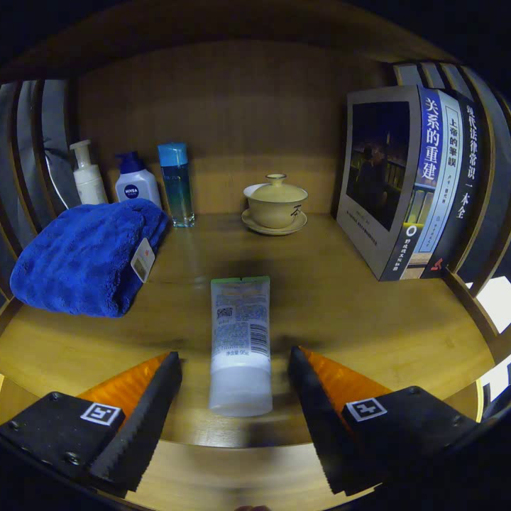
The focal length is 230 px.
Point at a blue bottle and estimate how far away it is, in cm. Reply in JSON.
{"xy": [174, 182], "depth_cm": 31.0}
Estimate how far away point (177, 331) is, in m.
0.188
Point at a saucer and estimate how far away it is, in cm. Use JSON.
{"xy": [275, 230], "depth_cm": 29.7}
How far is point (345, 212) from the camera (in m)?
0.301
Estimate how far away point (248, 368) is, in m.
0.127
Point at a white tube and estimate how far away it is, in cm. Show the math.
Position in the image: (240, 344)
Opposite edges: (211, 346), (270, 346)
Size in the image = 270 - 211 = 59 px
Real size: about 3.9 cm
Distance from the camera = focal length * real size / size in the image = 230 * 3.9 / 59 = 15.2 cm
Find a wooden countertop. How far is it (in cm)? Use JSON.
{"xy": [378, 319], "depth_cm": 17.9}
